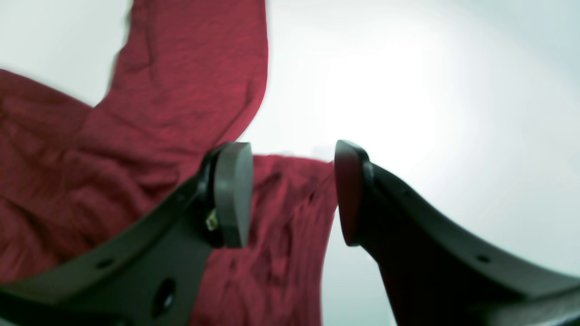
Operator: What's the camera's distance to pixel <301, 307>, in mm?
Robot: About 237 millimeters from the camera.
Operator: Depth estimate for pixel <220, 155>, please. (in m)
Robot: Around 0.090 meters.
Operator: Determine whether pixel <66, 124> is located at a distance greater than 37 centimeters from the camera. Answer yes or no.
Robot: no
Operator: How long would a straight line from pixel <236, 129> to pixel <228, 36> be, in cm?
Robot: Close to 10.3 centimeters.
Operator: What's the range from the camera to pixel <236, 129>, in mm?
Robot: About 250 millimeters.
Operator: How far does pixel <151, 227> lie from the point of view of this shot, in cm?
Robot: Its depth is about 6.5 centimeters.
